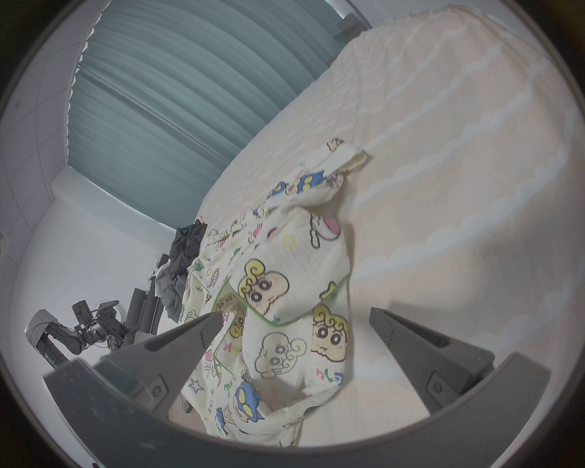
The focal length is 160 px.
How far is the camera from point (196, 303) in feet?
1.09

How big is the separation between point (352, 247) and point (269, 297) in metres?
0.09

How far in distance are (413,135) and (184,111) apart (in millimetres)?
1770

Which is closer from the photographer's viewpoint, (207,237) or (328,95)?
(328,95)

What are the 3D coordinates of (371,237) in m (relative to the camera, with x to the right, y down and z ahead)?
(0.070, 0.003, 0.130)

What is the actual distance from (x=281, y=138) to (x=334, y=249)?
0.49 m

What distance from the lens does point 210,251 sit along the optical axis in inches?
16.81

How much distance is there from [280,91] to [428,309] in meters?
1.59

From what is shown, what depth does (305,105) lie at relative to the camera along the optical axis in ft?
1.70

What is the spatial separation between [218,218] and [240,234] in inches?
13.08

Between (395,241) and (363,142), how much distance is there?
0.15m

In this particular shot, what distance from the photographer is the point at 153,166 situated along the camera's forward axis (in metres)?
1.43

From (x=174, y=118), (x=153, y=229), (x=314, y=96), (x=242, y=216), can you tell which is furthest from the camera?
(x=153, y=229)

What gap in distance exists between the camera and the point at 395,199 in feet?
0.42

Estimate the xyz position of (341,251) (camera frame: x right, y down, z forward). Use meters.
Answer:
(0.042, 0.015, 0.131)

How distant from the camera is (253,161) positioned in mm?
609

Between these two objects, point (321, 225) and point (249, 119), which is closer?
point (321, 225)

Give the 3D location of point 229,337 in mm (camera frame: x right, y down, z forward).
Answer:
(-87, 144, 186)

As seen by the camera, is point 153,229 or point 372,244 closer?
point 372,244

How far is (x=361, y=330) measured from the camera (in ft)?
0.33

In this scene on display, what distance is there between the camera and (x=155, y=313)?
1.59 meters

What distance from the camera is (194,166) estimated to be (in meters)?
1.53

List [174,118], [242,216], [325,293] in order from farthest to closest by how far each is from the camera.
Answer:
[174,118] → [242,216] → [325,293]
